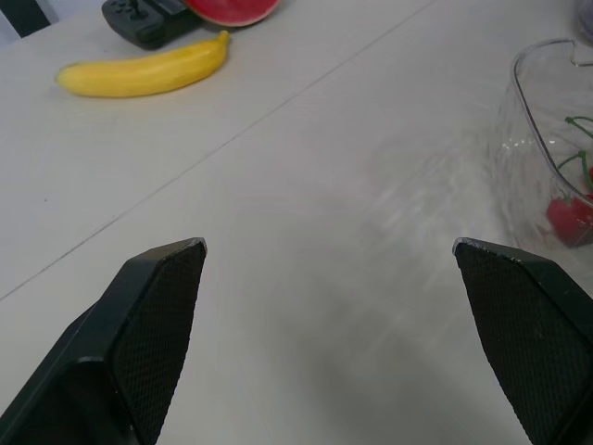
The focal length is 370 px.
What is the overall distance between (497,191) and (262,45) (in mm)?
291

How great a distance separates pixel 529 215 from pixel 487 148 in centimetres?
6.4

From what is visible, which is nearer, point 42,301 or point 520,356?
point 520,356

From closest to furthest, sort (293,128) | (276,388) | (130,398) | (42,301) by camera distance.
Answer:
(130,398) → (276,388) → (42,301) → (293,128)

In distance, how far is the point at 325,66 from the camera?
0.36m

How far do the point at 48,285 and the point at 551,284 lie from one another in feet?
0.91

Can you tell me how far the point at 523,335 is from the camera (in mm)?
72

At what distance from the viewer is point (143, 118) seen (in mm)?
343

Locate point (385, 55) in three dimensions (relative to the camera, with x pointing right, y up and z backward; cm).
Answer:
(8.7, 16.9, -36.4)

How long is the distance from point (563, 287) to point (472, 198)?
191 mm

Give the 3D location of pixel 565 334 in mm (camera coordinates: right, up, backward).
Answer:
(45, -18, -61)

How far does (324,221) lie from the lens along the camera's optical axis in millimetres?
247

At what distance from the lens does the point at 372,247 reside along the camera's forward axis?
0.759ft

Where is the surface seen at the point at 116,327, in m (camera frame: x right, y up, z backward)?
(-0.029, -0.017, -0.058)

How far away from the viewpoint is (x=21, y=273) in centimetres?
25.0

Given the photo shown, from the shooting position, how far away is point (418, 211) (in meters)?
0.24

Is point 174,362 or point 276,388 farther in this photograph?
point 276,388

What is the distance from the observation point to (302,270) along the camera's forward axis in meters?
0.23

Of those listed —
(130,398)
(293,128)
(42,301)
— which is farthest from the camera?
(293,128)

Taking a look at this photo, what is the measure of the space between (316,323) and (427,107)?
8.22 inches

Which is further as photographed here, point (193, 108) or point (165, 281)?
point (193, 108)

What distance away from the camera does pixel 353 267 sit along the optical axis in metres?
0.22

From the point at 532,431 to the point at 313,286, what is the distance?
15.3cm
